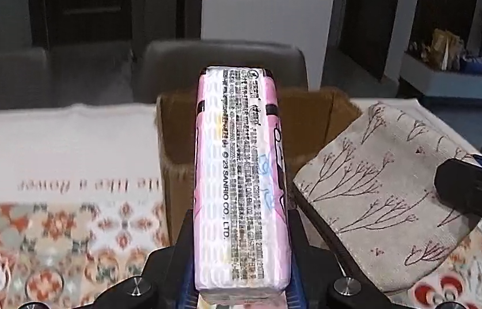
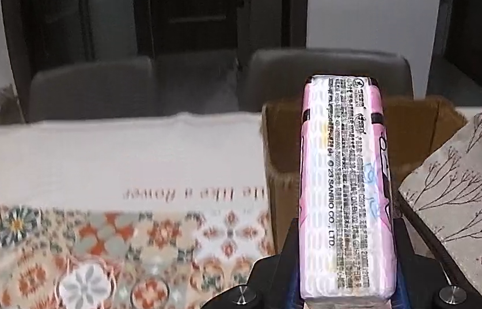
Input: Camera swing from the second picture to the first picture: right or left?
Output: right
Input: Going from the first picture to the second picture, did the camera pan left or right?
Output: left
